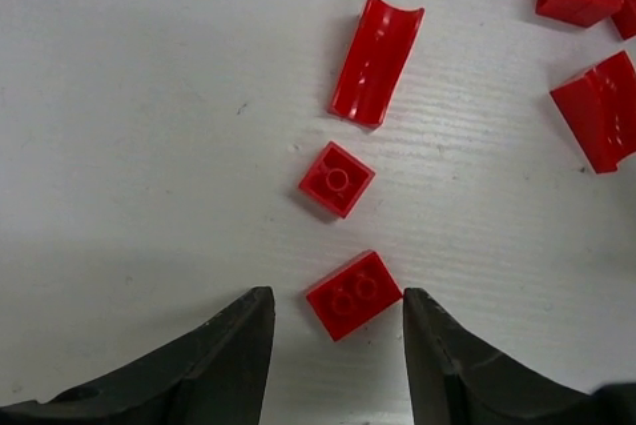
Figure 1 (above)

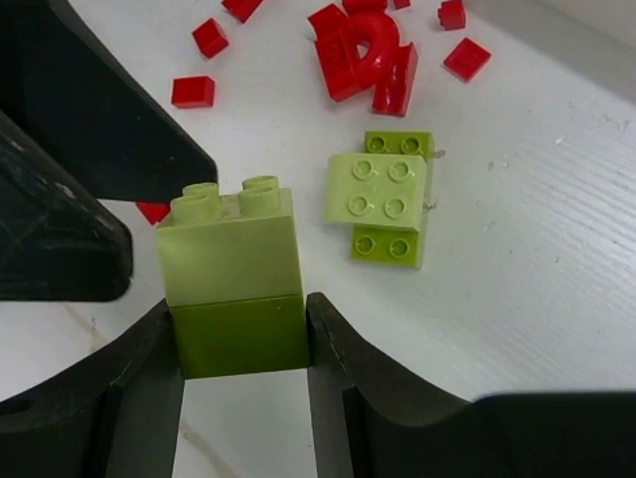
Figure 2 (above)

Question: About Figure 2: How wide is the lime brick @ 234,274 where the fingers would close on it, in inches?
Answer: 1.2 inches

